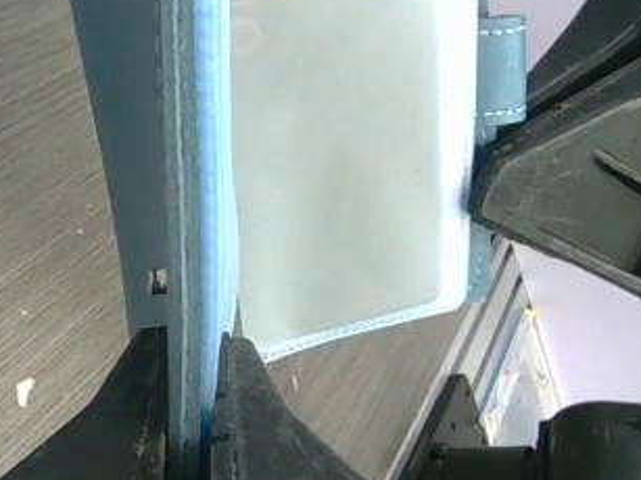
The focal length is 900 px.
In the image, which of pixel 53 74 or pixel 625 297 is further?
pixel 625 297

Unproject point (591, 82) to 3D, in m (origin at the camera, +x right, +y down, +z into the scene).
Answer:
(0.062, -0.037, 0.220)

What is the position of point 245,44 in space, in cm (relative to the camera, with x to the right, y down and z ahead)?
(-1.3, -3.3, 15.4)

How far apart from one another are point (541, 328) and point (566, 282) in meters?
0.053

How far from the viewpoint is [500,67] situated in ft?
0.621

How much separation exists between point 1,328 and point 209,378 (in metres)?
0.210

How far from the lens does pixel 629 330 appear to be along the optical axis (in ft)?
2.708

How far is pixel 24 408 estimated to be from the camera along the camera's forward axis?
299 mm

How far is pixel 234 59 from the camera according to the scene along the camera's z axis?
0.154 m

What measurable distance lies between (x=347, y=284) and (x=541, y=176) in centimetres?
4.9

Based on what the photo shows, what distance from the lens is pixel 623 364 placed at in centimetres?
83.9

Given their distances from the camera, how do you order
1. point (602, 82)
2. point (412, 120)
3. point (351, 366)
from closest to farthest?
point (412, 120) < point (602, 82) < point (351, 366)

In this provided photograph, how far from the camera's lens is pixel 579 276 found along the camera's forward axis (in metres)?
0.825

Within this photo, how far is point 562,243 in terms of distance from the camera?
8.24 inches

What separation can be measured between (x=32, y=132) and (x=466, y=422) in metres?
0.408

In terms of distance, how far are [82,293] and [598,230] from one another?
0.195 metres

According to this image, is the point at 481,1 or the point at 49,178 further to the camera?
the point at 49,178

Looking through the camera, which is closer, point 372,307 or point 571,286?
point 372,307

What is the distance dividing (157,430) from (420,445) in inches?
19.41

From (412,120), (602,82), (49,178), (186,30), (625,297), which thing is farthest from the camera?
(625,297)

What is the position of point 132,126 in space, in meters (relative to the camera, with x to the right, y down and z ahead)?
(-0.027, -0.016, 0.126)

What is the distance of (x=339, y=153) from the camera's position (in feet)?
0.563

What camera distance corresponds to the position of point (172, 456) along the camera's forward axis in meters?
0.100
